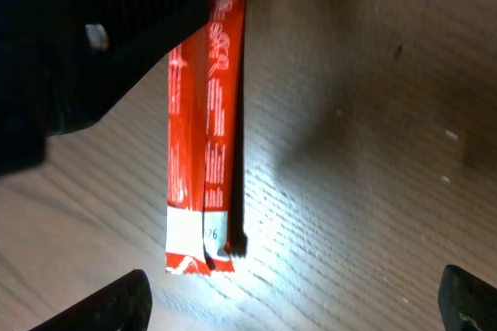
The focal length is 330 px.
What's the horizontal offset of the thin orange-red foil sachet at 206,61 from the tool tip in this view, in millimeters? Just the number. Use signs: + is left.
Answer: +34
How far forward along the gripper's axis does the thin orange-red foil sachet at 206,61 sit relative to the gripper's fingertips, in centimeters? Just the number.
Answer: 6.8
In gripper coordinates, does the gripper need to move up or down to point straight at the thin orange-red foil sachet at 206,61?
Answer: up
